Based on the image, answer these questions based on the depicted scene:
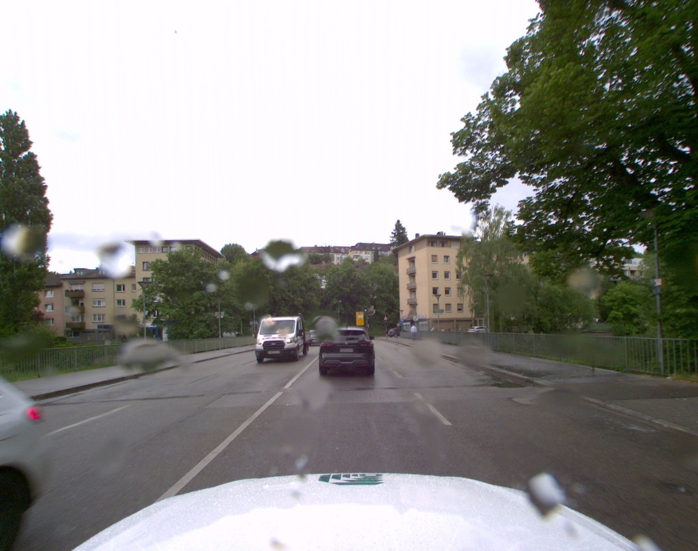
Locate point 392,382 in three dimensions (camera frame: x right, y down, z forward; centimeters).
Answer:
(119, 294, 1047)

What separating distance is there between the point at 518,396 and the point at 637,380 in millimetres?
3428

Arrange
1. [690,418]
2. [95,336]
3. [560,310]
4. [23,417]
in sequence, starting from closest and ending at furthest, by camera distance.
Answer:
[23,417], [690,418], [560,310], [95,336]

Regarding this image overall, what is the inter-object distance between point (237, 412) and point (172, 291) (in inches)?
2097

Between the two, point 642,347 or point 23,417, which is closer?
point 23,417

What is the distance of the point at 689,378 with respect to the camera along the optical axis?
9.06 meters

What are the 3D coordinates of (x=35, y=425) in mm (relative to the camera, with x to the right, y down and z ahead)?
(-2406, 1141, 2842)

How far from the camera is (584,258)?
16.2m

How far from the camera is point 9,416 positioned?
2.67m

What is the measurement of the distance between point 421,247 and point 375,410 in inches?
2607

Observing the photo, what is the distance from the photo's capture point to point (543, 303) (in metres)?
59.0

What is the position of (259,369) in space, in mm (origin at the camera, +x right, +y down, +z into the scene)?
(-3559, 3680, 14992)

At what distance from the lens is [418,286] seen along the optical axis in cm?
7192

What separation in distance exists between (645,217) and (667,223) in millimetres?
463

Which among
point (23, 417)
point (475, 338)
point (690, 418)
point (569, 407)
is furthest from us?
point (475, 338)

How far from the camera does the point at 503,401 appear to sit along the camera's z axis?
25.2 ft

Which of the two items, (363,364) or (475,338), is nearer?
(363,364)

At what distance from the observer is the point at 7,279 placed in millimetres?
54605

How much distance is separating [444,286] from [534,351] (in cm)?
5408

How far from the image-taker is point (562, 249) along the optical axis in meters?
15.0

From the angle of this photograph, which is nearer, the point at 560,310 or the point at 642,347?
the point at 642,347

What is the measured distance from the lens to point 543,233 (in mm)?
14540

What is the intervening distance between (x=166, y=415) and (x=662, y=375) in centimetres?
1167
